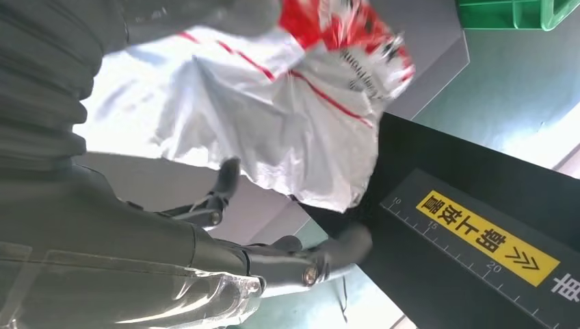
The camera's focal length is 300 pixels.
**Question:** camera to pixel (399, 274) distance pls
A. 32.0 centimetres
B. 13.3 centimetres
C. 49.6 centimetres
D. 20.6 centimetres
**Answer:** D.

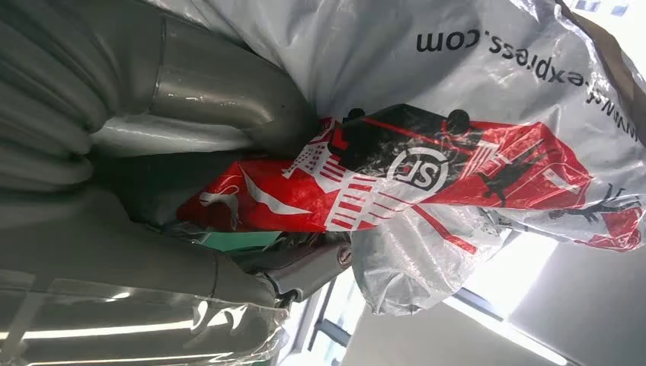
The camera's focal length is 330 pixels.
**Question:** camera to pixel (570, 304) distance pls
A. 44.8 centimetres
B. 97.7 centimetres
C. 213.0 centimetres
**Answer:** C.

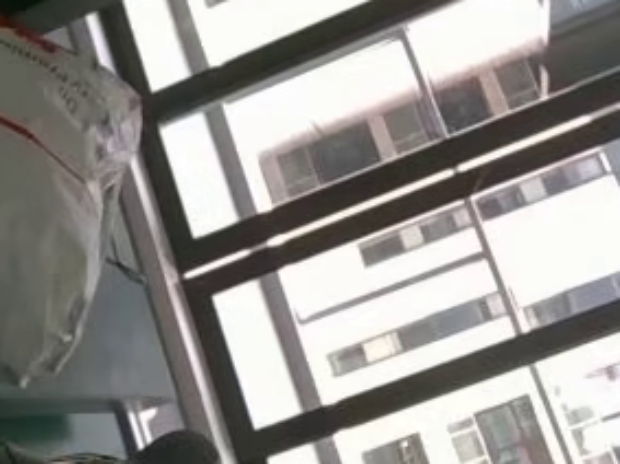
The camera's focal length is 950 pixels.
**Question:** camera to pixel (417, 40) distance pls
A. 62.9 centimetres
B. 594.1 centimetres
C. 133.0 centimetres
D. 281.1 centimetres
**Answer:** D.

